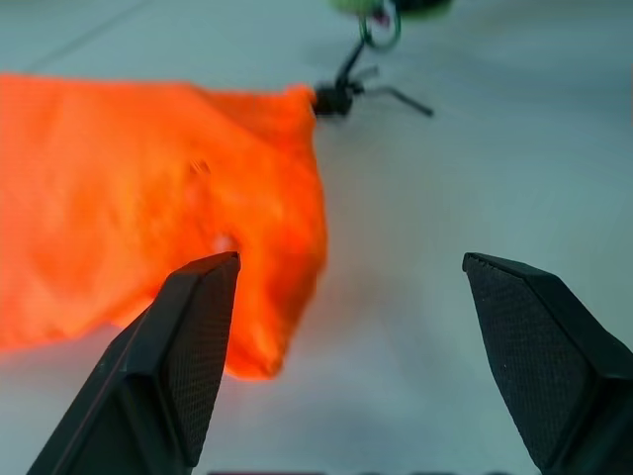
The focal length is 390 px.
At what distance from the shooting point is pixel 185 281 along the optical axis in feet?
0.249

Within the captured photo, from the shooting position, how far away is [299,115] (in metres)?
0.158

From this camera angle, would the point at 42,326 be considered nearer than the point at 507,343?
No

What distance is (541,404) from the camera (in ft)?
0.236

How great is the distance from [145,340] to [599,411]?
0.074 m

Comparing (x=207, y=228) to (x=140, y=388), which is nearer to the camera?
(x=140, y=388)

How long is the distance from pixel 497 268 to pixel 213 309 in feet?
0.210

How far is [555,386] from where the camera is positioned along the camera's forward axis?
0.068 meters

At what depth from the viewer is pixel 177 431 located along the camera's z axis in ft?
0.215

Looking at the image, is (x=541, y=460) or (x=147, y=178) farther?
(x=147, y=178)

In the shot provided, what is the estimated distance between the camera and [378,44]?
24.2 centimetres

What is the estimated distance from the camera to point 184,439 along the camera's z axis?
67mm

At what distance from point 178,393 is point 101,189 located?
0.352 feet

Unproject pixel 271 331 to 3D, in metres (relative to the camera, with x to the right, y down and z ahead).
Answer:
(-0.013, 0.027, 0.115)

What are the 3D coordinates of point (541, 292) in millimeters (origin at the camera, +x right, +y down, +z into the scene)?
(43, 10, 74)

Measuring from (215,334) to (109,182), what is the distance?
9.3cm

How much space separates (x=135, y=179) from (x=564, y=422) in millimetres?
144

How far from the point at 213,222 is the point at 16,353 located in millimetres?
78

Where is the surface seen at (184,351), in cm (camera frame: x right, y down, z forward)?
(-2.3, 1.9, 6.7)

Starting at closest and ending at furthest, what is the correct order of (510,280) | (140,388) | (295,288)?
(140,388), (510,280), (295,288)

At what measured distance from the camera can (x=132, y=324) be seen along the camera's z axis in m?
0.069

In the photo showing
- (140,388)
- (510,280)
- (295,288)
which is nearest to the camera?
(140,388)

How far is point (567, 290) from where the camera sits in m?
0.075
